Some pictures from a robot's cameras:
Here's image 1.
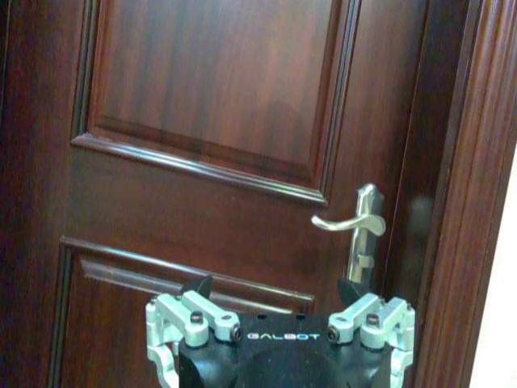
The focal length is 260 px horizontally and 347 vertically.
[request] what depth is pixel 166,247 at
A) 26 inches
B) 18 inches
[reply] B
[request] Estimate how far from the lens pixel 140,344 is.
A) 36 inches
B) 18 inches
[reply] B
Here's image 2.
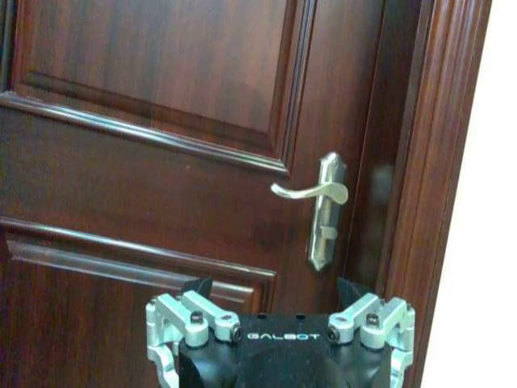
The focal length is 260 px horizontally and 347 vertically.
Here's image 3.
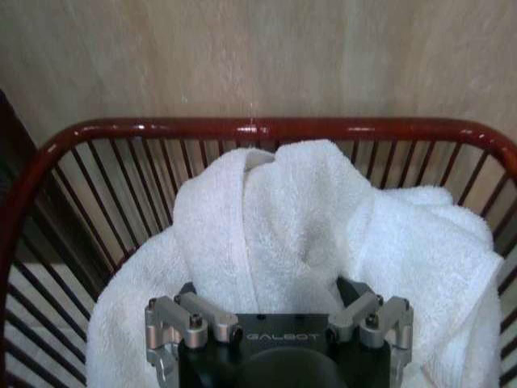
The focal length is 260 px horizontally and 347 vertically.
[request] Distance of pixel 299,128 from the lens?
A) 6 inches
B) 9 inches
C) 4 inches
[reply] B
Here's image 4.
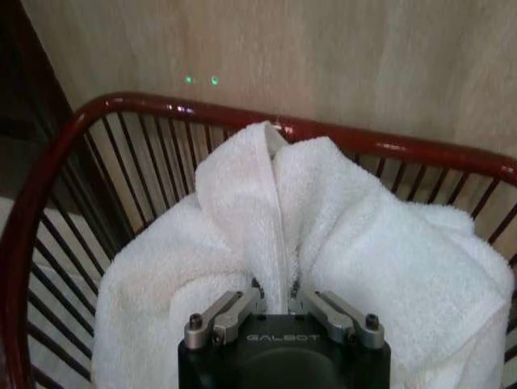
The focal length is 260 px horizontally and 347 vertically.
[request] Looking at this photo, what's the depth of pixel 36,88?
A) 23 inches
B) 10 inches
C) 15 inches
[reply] B
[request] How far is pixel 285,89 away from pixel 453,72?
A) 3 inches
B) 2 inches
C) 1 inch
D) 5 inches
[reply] D
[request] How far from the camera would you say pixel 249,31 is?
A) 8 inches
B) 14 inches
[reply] A
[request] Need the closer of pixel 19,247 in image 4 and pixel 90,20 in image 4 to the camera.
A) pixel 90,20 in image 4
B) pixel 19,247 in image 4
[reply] B
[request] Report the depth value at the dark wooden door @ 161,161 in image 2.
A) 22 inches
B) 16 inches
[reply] B
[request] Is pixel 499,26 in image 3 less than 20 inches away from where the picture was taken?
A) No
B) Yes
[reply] B
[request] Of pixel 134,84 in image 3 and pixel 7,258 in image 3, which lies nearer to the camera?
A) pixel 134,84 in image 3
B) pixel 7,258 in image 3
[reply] B
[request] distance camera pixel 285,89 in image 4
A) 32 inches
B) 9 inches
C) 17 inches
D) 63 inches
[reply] B
